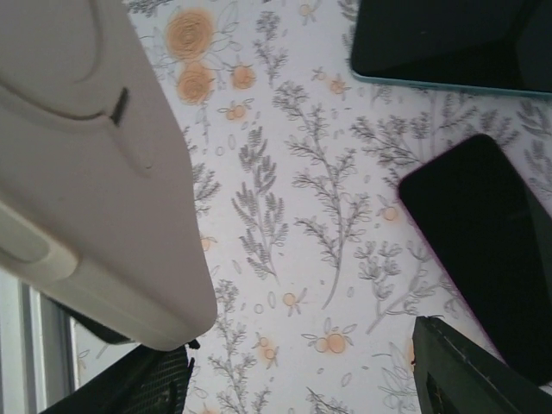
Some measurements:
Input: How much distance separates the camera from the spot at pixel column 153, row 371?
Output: The z-distance from the camera to the spot at pixel column 153, row 371 is 76 millimetres.
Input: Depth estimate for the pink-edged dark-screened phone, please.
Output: The distance between the lens and the pink-edged dark-screened phone is 216 millimetres.
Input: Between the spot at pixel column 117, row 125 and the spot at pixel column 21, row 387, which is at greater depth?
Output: Looking at the spot at pixel column 117, row 125 and the spot at pixel column 21, row 387, the one further back is the spot at pixel column 21, row 387.
